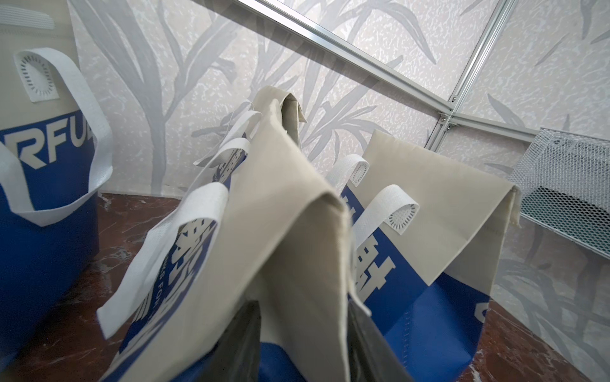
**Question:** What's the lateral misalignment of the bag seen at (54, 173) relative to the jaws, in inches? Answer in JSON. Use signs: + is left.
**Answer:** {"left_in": 8.1}

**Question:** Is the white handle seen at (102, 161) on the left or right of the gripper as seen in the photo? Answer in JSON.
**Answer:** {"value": "left"}

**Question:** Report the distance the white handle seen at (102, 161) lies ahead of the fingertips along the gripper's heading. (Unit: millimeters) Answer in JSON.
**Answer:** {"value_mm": 135}

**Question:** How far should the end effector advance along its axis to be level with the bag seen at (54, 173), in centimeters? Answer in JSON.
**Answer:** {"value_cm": 10.1}

